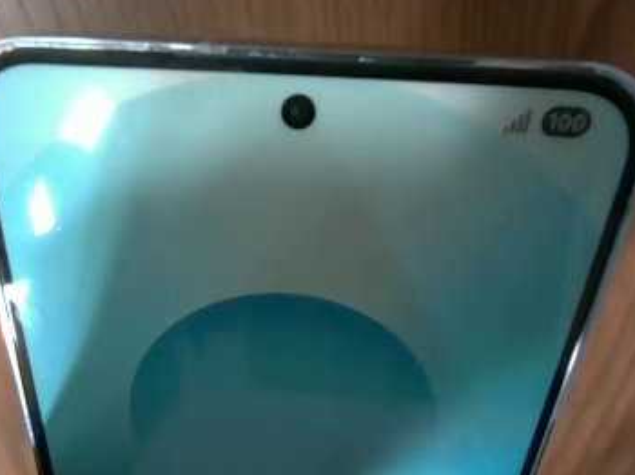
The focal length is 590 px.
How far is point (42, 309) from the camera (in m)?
0.074
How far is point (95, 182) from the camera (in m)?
0.066
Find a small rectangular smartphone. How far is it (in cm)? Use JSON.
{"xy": [300, 229], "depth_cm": 6.7}
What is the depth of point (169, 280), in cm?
7.1
